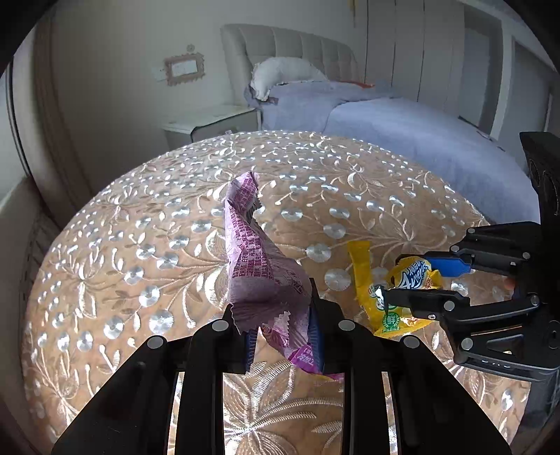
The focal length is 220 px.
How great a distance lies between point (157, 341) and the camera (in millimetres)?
64

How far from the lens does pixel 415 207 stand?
264 millimetres

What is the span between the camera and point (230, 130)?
1.03m

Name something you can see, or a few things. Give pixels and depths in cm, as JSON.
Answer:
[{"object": "purple snack wrapper", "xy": [259, 266], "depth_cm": 8.3}]

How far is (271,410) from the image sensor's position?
110mm

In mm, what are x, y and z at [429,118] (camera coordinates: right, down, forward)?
(961, -755, 1004)

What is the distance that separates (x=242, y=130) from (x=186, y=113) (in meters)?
0.41

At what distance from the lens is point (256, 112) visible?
1.11 meters

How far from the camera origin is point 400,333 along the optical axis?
12.7 cm

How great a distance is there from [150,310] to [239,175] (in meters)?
0.24

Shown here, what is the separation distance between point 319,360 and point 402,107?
5.360 ft

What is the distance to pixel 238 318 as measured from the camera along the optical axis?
75 millimetres

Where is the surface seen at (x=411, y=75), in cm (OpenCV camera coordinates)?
(185.7, -226.8, 201.9)

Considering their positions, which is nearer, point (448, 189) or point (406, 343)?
point (406, 343)

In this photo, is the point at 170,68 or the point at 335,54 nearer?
the point at 170,68

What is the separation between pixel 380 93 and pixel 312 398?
82.45 inches

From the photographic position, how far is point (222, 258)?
0.21 metres

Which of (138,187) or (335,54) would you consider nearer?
(138,187)
